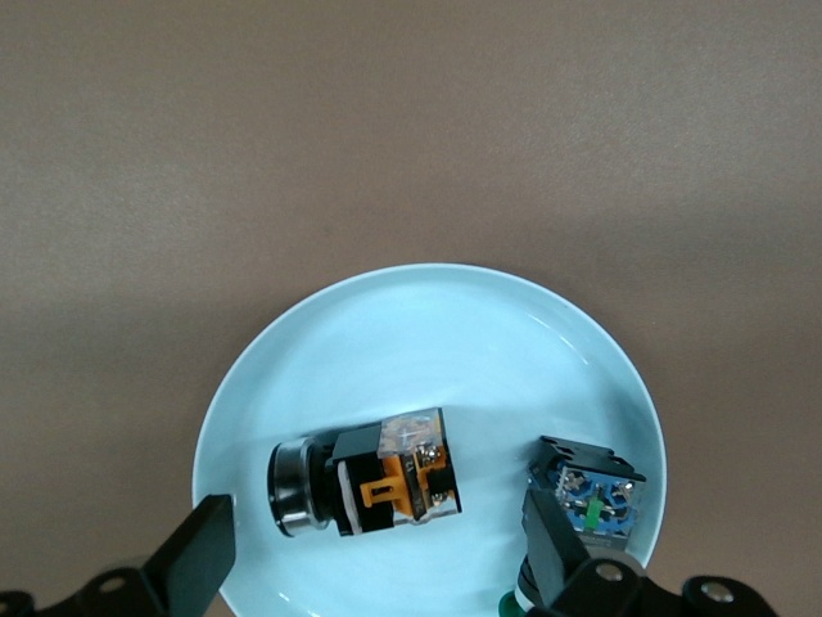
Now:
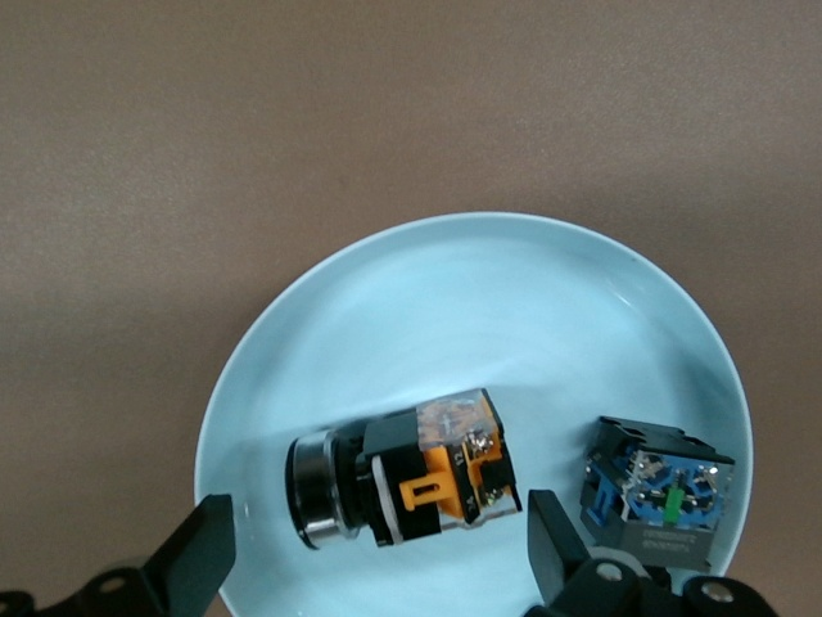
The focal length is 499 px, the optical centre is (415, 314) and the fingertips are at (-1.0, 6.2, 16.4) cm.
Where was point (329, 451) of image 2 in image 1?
[305, 455]
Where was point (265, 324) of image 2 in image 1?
[257, 347]
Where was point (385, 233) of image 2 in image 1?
[360, 277]
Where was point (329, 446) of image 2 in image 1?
[305, 451]
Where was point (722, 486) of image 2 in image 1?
[635, 499]
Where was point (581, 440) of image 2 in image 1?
[524, 455]
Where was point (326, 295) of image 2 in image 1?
[311, 323]
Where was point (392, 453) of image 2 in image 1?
[355, 459]
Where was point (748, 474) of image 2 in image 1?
[662, 489]
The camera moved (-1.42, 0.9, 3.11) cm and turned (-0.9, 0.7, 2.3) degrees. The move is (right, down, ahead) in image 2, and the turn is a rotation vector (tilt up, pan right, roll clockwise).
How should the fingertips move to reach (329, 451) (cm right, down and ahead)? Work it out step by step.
Match in image 1: (305, 455)
Lens distortion: small
Corrected for the turn = (305, 455) rotated by (0.9, -0.7, -2.3) degrees = (305, 451)
Shift in x = 305 - 329 = -24 px
Pixels from centre = 305 - 415 = -110 px
Depth = (focal length * move right - pixels from centre * move ahead) / shift = (499 * (-1.42) - (-110) * 3.11) / (-24) = (-708.58 - (-342.1)) / (-24) = -366.48 / (-24) = 15.3 cm
Right of the camera = (x - centre x) * depth / focal length = (329 - 415) * 15.3 / 499 = -2.6 cm
Down from the camera = (y - centre y) * depth / focal length = (451 - 314) * 15.3 / 499 = 4.2 cm
From the fingertips = (right, down, depth) - fingertips = (-2.6, 4.2, 15.3) - (-1.0, 6.2, 16.4) = (-1.6, -2.0, -1.1) cm
Between the fingers? no
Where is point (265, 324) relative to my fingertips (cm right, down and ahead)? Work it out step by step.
Match in image 1: (257, 347)
Lens distortion: small
Corrected for the turn = (257, 347) rotated by (0.9, -0.7, -2.3) degrees = (252, 346)
Shift in y = 346 - 324 = 22 px
Pixels from centre = 346 - 314 = 32 px
Depth = (focal length * move down - pixels from centre * move ahead) / shift = (499 * 0.9 - 32 * 3.11) / 22 = (449.1 - 99.52) / 22 = 349.58 / 22 = 15.9 cm
Right of the camera = (x - centre x) * depth / focal length = (265 - 415) * 15.9 / 499 = -4.8 cm
Down from the camera = (y - centre y) * depth / focal length = (324 - 314) * 15.9 / 499 = 0.3 cm
From the fingertips = (right, down, depth) - fingertips = (-4.8, 0.3, 15.9) - (-1.0, 6.2, 16.4) = (-3.8, -5.9, -0.5) cm
Between the fingers? no
